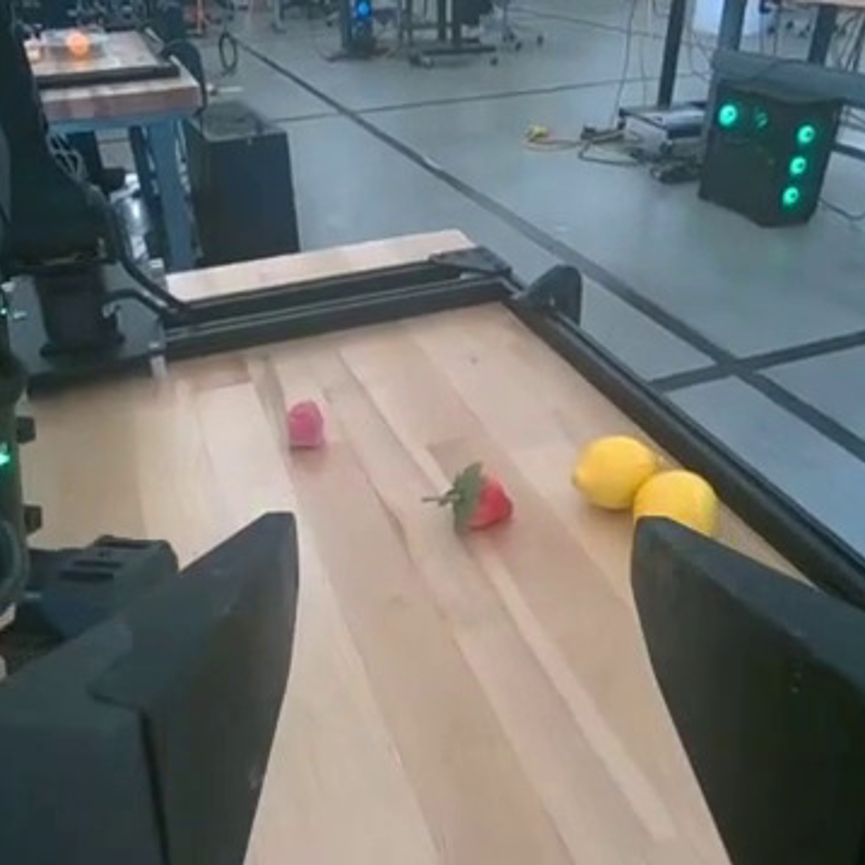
The gripper's remaining advance to be level with the small red strawberry at (480, 504) is 315 millimetres.
The lateral offset of the small red strawberry at (480, 504) from the gripper fingertips is 34 millimetres right.
